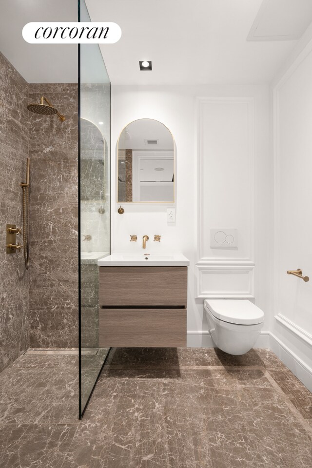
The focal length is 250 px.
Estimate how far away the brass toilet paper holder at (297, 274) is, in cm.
188.0
